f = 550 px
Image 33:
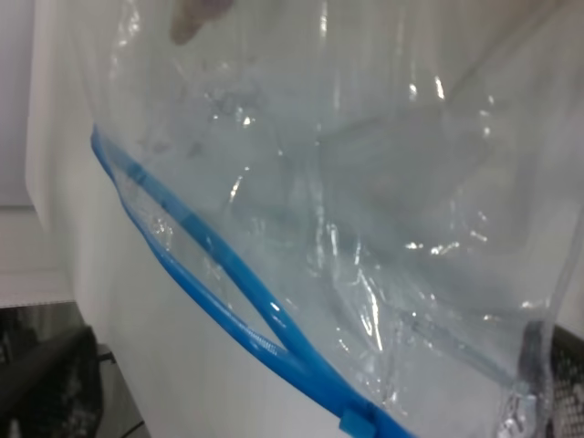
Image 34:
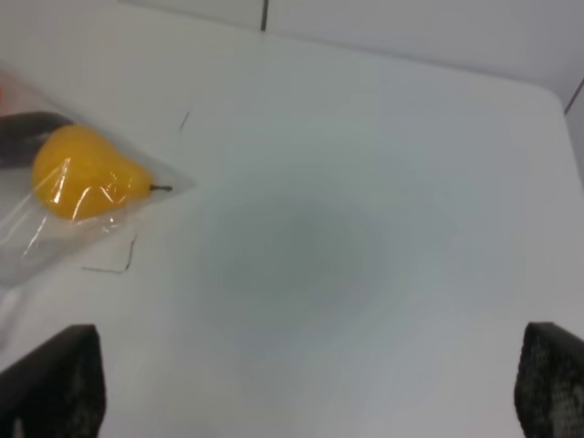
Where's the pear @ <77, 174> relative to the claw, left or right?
I'd say left.
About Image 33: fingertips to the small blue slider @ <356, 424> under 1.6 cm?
no
